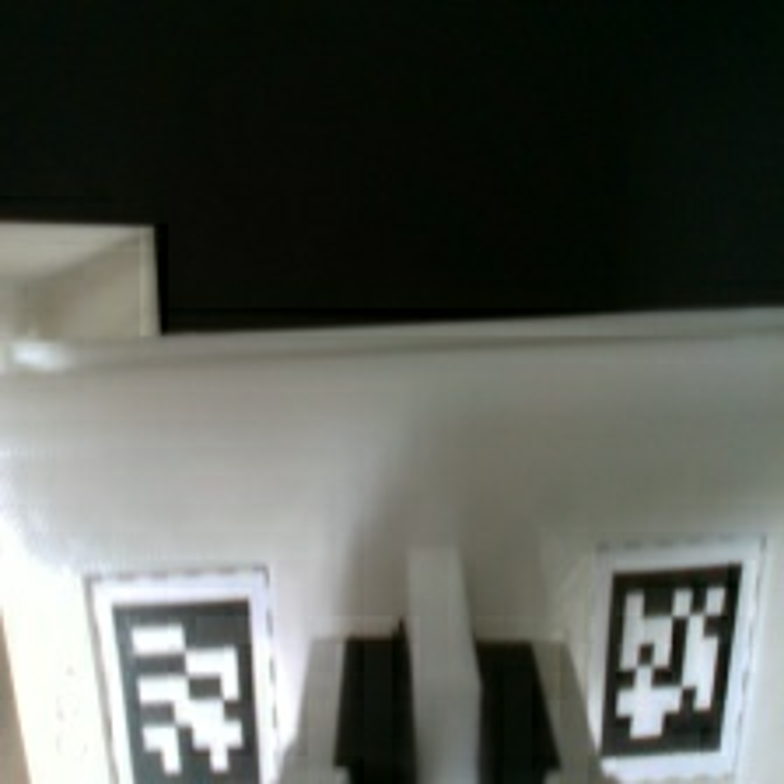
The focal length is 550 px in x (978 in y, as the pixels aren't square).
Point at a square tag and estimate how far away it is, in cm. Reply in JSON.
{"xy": [187, 659], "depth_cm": 8.4}
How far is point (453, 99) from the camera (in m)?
0.127
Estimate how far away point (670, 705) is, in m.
0.088
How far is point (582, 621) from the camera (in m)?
0.085
